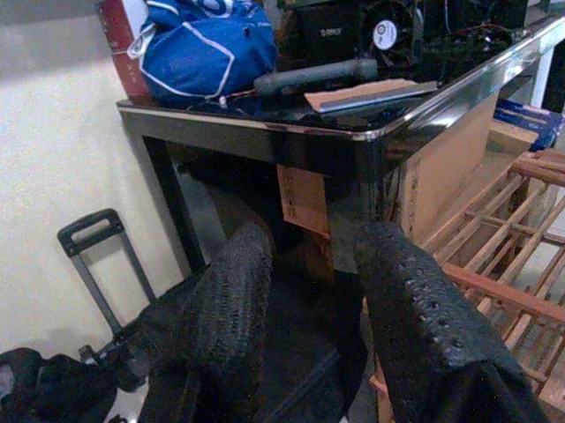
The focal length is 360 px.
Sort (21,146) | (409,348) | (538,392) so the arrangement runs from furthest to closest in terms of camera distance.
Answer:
(21,146), (538,392), (409,348)

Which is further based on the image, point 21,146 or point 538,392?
point 21,146

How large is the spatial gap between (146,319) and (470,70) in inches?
32.55

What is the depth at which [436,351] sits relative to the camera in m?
0.059

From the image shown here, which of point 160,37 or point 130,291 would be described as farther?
point 130,291

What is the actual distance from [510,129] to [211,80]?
2.422ft

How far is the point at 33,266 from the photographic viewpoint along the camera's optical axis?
31.09 inches

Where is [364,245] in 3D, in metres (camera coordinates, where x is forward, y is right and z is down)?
(0.092, 0.020, 0.010)

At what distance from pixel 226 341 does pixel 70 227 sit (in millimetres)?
908

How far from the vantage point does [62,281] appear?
85.1cm

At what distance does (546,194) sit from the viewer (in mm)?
668

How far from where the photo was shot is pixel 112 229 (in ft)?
2.948

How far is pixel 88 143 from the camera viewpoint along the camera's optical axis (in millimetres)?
820

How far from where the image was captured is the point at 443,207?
0.723m

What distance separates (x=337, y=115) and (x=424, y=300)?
43.5cm

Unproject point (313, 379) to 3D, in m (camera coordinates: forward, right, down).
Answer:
(0.646, 0.051, 0.313)

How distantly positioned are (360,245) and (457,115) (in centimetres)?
56.9

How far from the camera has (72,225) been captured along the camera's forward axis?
83.2 cm

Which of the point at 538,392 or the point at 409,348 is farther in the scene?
the point at 538,392

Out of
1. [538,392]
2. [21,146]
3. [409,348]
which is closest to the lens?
[409,348]

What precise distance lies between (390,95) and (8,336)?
0.932m

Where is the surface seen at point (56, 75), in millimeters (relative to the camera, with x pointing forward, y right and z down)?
(757, -482, -277)

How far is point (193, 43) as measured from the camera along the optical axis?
26.29 inches
